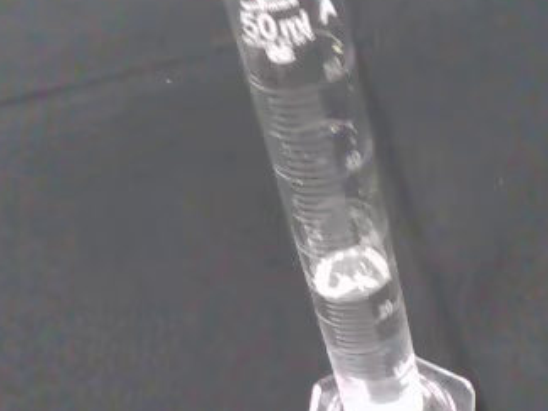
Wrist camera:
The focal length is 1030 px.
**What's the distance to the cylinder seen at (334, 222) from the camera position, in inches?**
10.6 inches.

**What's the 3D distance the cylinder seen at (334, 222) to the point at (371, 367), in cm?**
5.8 centimetres.

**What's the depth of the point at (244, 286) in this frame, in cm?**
41.4 centimetres.

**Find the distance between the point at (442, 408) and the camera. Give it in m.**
0.340 metres.

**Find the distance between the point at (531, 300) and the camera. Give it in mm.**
375 millimetres.

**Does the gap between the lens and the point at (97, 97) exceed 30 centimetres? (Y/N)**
Y.

